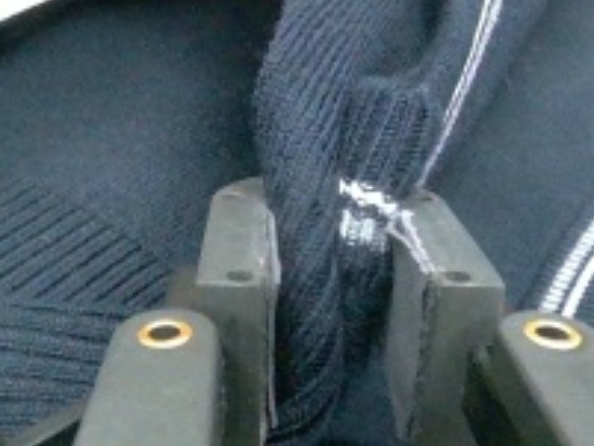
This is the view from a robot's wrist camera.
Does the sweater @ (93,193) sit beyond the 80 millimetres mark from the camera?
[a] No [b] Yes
[b]
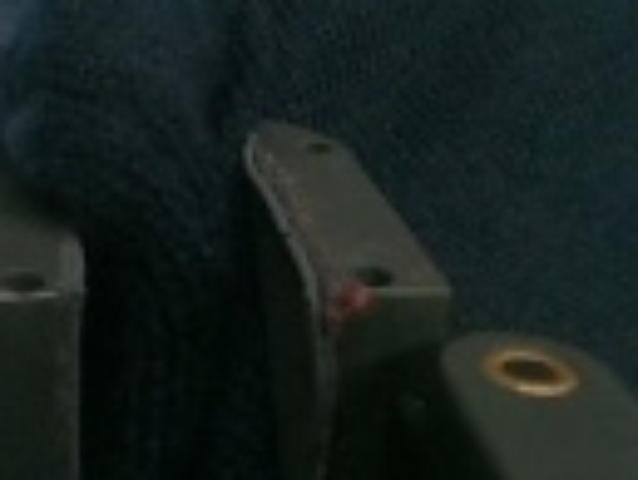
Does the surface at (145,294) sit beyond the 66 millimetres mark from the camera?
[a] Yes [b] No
[a]
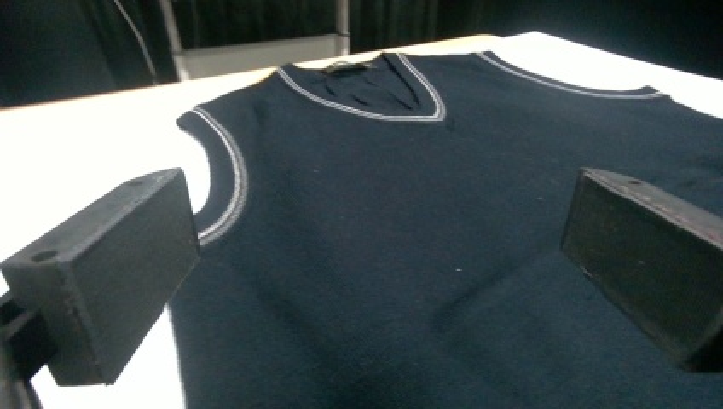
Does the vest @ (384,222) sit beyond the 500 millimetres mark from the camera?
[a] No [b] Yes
[a]
